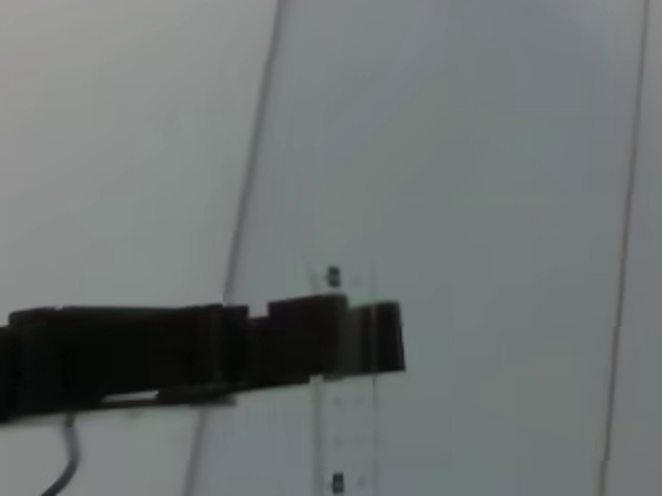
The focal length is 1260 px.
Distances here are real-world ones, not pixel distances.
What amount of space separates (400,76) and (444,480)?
306mm

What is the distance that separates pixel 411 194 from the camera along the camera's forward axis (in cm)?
86.4

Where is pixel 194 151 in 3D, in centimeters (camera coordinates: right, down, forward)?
(-10.7, -7.6, 99.3)

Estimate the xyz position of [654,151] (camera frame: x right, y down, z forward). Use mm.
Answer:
(183, -55, 719)

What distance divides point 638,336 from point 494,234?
0.137 meters

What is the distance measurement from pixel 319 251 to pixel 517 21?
0.215 metres

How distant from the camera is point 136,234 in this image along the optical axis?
955 millimetres

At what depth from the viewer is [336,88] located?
96.5 cm

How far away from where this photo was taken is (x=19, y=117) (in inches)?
35.85

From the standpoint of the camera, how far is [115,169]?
3.116ft

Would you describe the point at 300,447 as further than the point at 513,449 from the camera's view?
Yes

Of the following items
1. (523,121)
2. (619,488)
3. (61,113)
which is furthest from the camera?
(61,113)

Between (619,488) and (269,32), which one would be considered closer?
(619,488)

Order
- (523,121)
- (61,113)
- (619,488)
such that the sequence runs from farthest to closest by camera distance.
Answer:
(61,113) → (523,121) → (619,488)

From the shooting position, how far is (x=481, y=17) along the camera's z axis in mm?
864

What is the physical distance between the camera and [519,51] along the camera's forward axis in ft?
2.717

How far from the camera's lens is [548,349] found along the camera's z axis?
2.391ft

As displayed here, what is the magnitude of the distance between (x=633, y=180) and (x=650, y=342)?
101 millimetres

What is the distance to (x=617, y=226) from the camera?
721 millimetres

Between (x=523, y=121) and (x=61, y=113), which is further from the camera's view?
(x=61, y=113)

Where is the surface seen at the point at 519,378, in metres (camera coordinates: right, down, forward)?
(0.111, 0.077, 0.738)

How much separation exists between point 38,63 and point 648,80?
43.8 centimetres

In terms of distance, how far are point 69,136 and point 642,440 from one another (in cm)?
48.3
